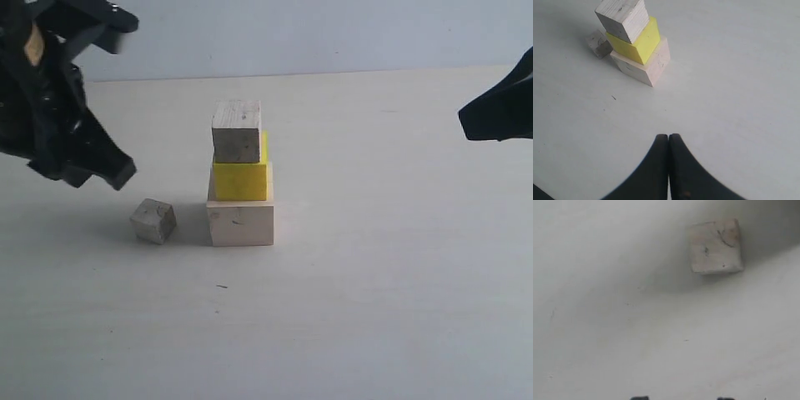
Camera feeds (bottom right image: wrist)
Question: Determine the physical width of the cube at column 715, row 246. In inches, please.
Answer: 1.6 in

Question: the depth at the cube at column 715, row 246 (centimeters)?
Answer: 26.7 cm

